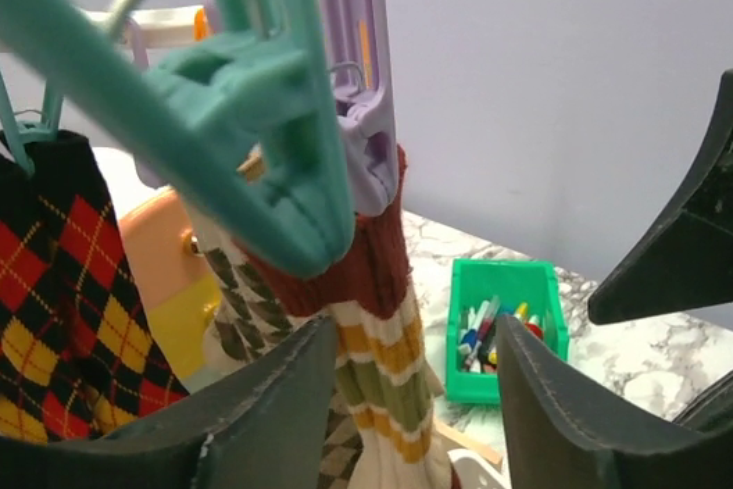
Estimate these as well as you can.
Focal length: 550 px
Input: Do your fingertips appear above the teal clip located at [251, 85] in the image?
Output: no
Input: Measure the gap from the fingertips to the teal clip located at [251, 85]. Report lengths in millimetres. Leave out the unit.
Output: 79
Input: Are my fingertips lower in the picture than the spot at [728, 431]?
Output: no
